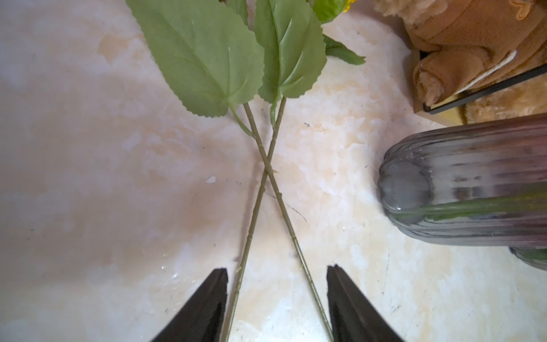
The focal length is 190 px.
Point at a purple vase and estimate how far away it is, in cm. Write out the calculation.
Pixel: (461, 183)
Edges: (462, 125), (462, 245)
Apparent size = 245 − 125 = 120 px
Physical size ≈ 9.2 cm
Depth = focal length × physical size / apparent size = 190 × 9.2 / 120 = 14.6 cm
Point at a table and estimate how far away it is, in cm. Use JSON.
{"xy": [103, 177], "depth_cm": 12.2}
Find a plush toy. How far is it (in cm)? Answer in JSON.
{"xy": [461, 44], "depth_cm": 20.0}
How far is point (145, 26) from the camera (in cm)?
11.8
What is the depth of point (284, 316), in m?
0.150
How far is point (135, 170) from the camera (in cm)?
12.9
